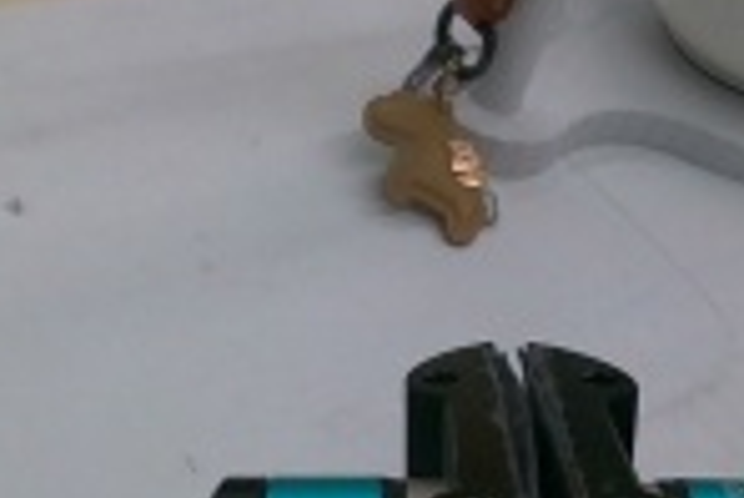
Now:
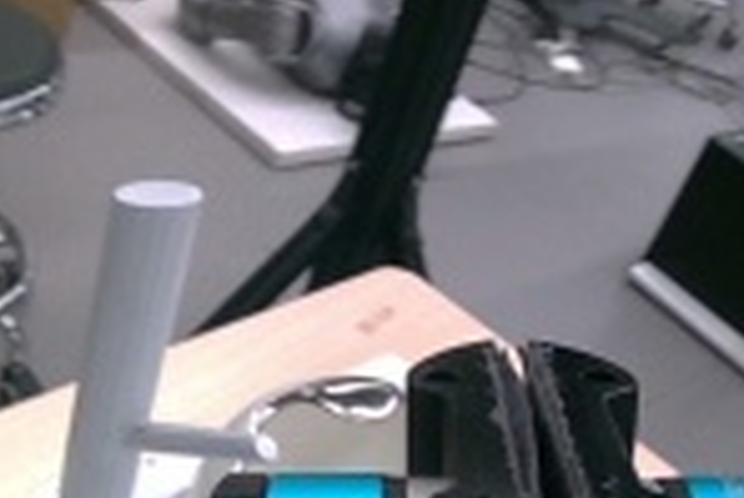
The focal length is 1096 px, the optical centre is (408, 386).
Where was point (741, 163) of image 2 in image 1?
out of view
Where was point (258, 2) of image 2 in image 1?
out of view
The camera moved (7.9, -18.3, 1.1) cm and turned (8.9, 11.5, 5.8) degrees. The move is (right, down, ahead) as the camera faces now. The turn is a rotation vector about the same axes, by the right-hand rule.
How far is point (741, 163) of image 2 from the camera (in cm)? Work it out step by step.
Same point in image 1: out of view, so can't triangulate
Depth ~ 208.0 cm
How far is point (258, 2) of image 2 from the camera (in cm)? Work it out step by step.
Same point in image 1: out of view, so can't triangulate
Depth ~ 230.0 cm
